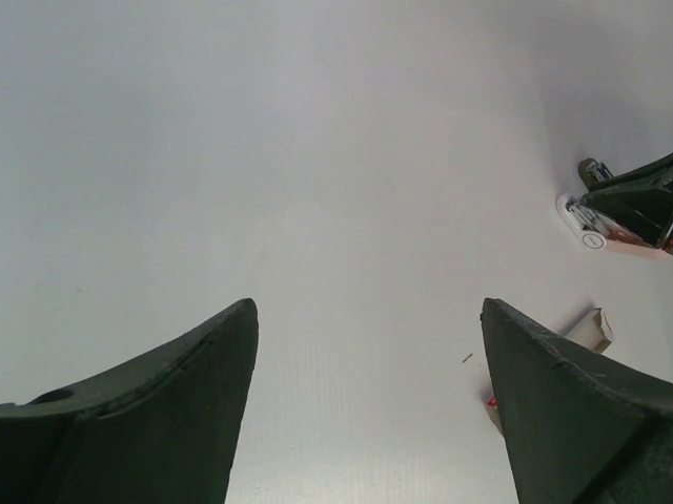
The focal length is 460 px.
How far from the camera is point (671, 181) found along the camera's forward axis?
1.096 ft

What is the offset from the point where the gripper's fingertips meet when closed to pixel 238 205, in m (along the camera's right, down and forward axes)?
(-0.079, -0.051, 0.177)

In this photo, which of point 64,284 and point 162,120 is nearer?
point 64,284

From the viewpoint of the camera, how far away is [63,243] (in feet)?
0.931

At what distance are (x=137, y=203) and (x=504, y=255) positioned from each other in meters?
0.305

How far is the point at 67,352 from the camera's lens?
276 millimetres

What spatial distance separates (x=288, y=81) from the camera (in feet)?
1.165

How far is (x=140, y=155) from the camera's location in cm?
30.7

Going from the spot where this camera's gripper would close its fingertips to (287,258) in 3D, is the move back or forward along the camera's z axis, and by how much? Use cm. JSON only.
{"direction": "forward", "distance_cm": 18.4}

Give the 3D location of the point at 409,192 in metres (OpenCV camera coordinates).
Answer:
(0.063, -0.050, 0.381)

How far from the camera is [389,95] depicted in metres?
0.389

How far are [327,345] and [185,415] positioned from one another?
24.4 cm

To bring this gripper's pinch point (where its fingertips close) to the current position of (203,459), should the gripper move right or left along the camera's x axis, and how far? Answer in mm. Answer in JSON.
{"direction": "left", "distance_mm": 40}

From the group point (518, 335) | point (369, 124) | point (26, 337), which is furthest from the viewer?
point (369, 124)

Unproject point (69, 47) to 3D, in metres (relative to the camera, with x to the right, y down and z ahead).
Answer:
(-0.168, -0.130, 0.302)

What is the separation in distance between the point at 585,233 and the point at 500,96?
0.538ft

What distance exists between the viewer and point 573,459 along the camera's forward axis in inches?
3.06

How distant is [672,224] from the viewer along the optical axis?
1.150ft

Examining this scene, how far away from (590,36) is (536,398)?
0.569m

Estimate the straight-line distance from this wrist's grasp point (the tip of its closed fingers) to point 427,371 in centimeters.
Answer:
23.5

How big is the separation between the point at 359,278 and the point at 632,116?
1.392 ft

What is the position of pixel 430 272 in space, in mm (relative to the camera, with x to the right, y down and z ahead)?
(80, 17, 377)

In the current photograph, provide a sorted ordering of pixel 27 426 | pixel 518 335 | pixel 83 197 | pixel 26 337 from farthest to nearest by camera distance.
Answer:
pixel 83 197 > pixel 26 337 > pixel 518 335 > pixel 27 426

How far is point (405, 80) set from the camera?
1.306 feet

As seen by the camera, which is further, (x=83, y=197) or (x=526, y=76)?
(x=526, y=76)

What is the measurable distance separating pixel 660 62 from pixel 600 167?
0.799 ft

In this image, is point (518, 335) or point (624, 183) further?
point (624, 183)
